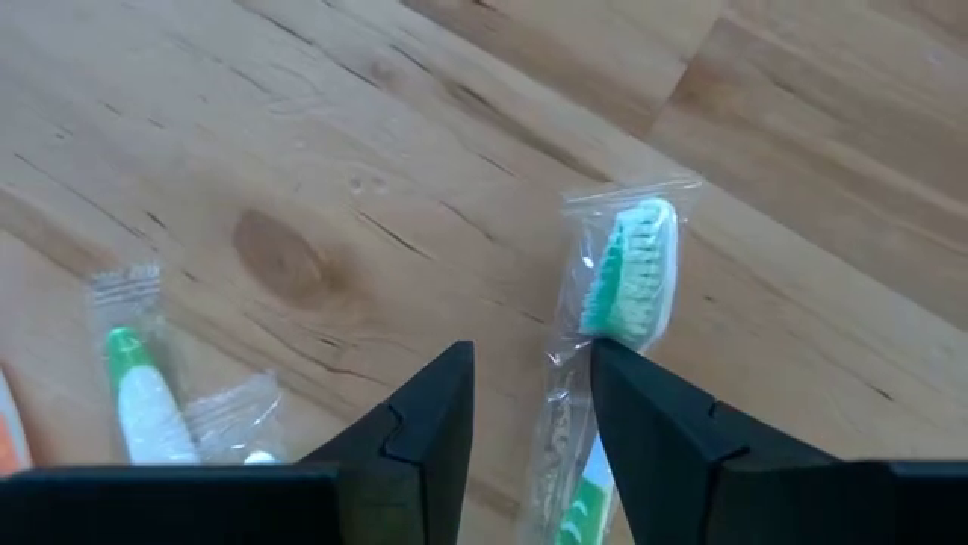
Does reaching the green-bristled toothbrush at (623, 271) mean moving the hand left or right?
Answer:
right
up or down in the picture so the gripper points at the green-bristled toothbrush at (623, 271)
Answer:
up
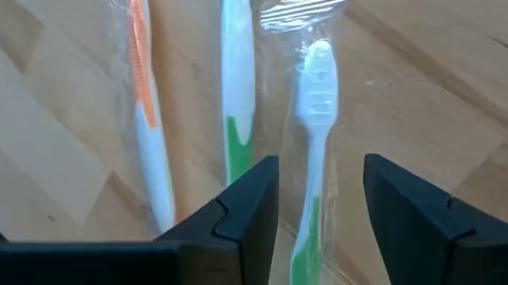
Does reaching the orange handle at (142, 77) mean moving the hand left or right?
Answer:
left
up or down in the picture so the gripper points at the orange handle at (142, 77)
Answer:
up
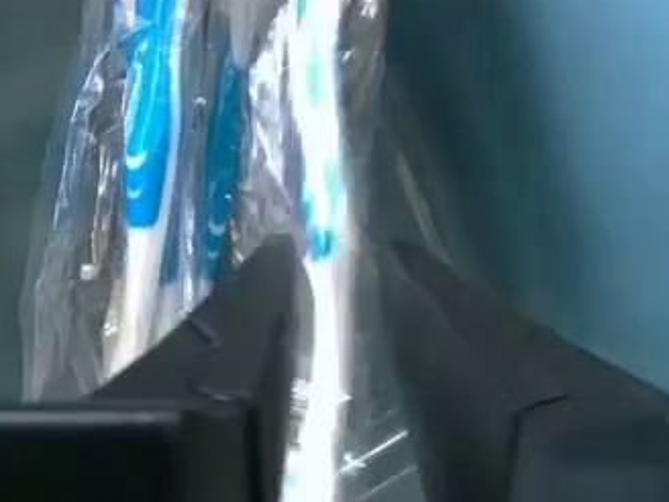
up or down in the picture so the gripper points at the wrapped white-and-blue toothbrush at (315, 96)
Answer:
up
